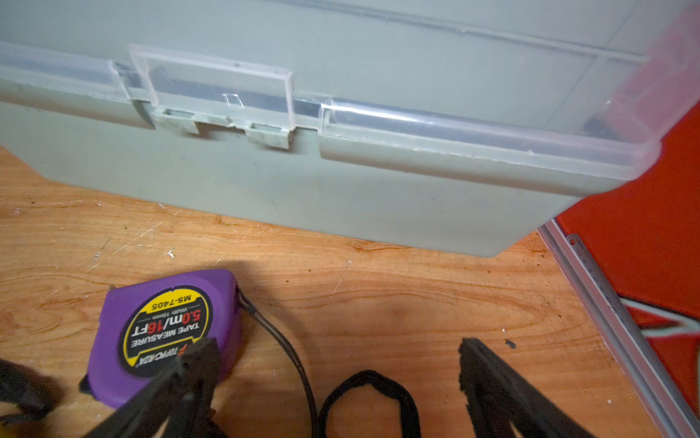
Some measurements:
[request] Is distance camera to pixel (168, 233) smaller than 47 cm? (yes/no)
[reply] yes
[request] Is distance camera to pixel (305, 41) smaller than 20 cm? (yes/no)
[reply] yes
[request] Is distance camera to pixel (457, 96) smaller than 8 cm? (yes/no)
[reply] no
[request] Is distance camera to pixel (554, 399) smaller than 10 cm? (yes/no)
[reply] no
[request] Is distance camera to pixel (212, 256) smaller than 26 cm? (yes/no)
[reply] yes
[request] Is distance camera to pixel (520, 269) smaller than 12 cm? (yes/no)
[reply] no
